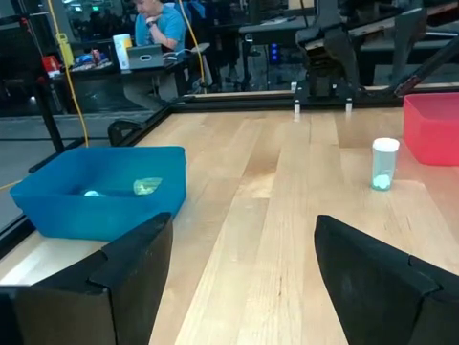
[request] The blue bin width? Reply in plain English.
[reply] 19.7 cm wide.
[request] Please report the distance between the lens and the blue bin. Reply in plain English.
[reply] Close to 34.1 cm.
